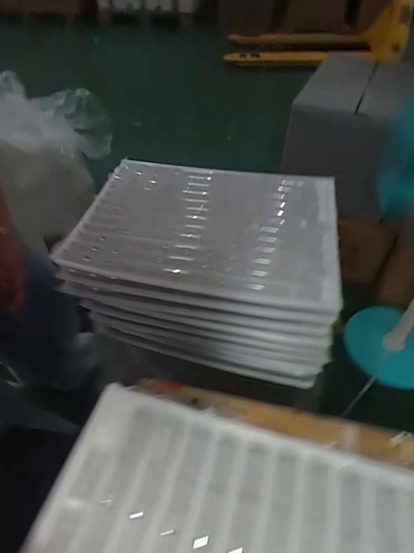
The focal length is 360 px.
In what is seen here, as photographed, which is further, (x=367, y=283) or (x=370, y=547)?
(x=367, y=283)

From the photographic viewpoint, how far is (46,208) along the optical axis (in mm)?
1002

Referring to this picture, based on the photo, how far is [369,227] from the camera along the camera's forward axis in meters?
1.302

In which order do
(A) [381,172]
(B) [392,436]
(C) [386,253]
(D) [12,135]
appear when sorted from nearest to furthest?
(B) [392,436] → (D) [12,135] → (A) [381,172] → (C) [386,253]

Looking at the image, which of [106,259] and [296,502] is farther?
[106,259]

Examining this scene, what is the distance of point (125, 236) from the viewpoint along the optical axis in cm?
64.3

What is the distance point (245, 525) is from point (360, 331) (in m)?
0.948

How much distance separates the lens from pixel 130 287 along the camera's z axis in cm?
59.6

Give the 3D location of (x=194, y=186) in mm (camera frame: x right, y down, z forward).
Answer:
(-26, -180, 731)

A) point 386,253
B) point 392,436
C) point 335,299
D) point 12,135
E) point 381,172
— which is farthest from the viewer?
point 386,253

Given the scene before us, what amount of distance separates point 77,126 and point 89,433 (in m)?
1.001

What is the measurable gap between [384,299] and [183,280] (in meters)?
1.088

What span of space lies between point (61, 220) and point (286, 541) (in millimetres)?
942

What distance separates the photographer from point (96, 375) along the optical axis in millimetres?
950

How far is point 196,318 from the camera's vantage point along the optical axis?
0.624m

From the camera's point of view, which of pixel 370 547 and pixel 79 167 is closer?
pixel 370 547

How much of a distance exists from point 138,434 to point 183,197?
501 mm

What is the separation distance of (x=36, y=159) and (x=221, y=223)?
0.616m

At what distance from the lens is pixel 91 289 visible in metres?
0.629

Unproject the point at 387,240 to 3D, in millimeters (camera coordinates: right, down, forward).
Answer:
(648, -128, 1305)

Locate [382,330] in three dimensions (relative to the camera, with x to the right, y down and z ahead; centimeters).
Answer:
(52.4, 16.1, 108.6)

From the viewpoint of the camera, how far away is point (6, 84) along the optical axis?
94.4 centimetres

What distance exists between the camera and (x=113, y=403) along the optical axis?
34.4 cm
